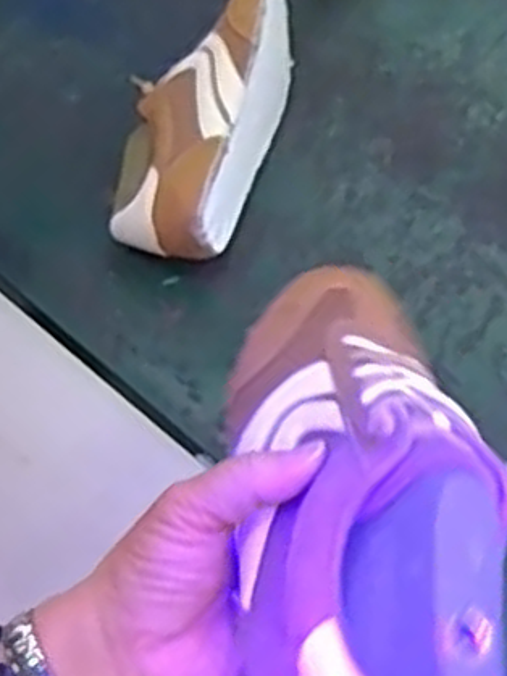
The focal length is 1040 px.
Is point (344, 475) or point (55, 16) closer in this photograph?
point (344, 475)

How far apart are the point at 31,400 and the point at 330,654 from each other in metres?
0.439

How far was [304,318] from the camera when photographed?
44.9 centimetres

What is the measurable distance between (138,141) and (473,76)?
29.8cm

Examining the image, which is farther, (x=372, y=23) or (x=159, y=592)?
(x=372, y=23)

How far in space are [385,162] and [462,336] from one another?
17.3 centimetres

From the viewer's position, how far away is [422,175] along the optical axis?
0.826m

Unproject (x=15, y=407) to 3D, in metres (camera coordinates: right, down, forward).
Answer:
(-0.162, 0.047, 0.717)

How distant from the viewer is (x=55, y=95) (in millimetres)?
875

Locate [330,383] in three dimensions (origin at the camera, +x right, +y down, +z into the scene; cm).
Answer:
(3.1, 1.8, 41.5)

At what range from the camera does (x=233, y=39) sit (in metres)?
0.791

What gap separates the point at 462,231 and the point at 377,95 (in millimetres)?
160

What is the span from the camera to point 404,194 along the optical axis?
0.820 meters

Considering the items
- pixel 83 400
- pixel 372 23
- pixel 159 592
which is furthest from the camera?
pixel 372 23

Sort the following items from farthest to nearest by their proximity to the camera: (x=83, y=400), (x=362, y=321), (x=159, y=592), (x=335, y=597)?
(x=83, y=400)
(x=362, y=321)
(x=159, y=592)
(x=335, y=597)

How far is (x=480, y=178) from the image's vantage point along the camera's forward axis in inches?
32.27

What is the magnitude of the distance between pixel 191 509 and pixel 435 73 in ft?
2.016

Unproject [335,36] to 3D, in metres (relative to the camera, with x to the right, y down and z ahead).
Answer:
(0.073, -0.269, 0.915)

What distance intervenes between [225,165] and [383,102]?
7.17 inches

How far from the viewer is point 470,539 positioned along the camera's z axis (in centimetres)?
32.6

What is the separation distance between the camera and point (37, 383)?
722 mm

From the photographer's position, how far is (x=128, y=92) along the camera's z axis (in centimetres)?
86.6

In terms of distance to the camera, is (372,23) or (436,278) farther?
(372,23)
